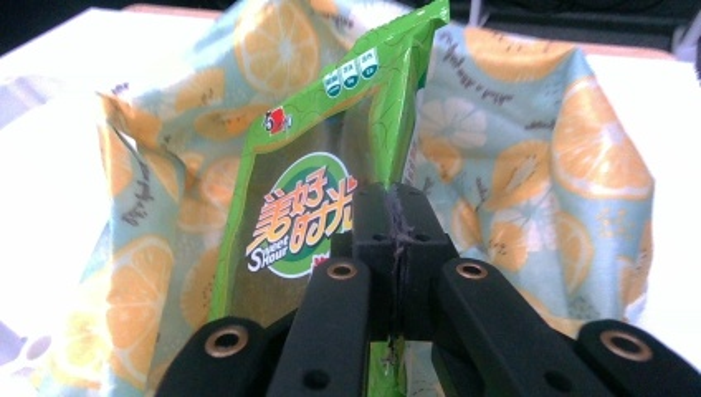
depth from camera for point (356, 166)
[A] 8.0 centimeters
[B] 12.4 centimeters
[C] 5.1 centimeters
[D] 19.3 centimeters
B
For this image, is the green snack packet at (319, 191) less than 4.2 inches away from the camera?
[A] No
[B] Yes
A
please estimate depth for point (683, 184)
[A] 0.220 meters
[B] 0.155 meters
A
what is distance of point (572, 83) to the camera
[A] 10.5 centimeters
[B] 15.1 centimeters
B
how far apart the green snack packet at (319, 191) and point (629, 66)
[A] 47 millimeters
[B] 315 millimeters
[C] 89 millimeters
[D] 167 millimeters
B
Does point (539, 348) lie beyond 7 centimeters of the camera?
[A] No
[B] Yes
A
